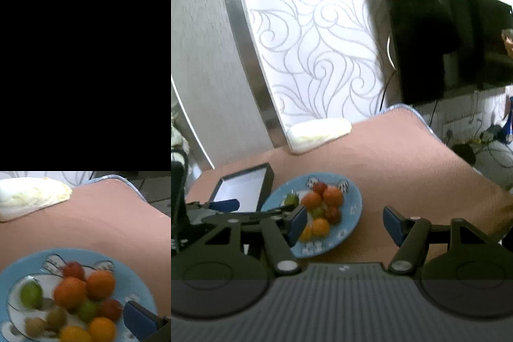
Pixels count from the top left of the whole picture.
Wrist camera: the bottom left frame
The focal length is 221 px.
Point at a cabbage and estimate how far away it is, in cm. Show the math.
Location: (27, 198)
Opposite edges: (20, 177), (33, 212)
Size in pixels = √((33 − 20)² + (212 − 177)²) = 37 px
Real size ≈ 7.7 cm
Distance from the camera = focal length × real size ÷ size in pixels = 221 × 7.7 ÷ 37 = 46.0 cm
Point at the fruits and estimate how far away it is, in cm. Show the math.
Location: (71, 305)
Opposite edges: (59, 306), (80, 280)
Size in pixels = √((80 − 59)² + (306 − 280)²) = 33 px
Real size ≈ 4.1 cm
Distance from the camera = focal length × real size ÷ size in pixels = 221 × 4.1 ÷ 33 = 27.5 cm
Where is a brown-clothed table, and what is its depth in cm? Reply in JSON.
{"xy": [127, 231], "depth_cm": 42.2}
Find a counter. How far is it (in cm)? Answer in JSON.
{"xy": [141, 231], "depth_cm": 42.6}
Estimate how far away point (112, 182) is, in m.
0.643
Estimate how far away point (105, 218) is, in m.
0.459
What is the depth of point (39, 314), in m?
0.267
